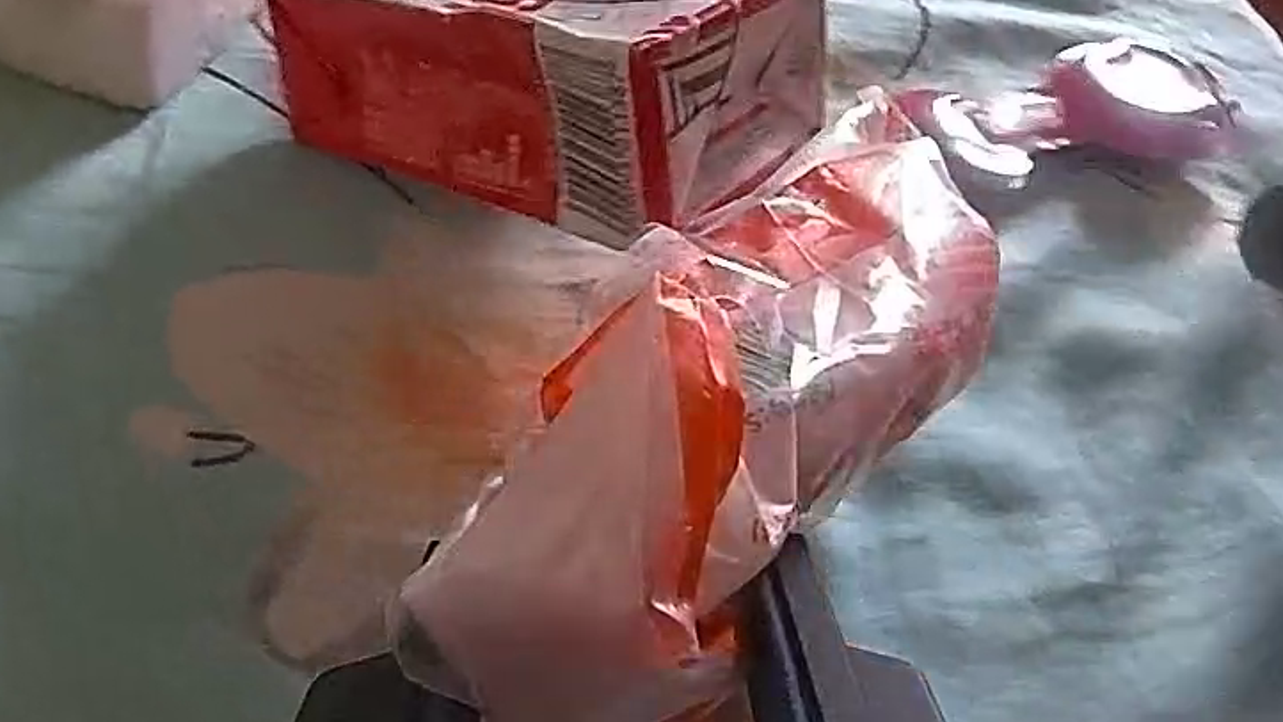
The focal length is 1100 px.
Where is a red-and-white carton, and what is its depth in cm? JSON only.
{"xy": [605, 82], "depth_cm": 14.2}
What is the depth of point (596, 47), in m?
0.14
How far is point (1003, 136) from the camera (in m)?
0.23
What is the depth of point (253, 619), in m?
0.13
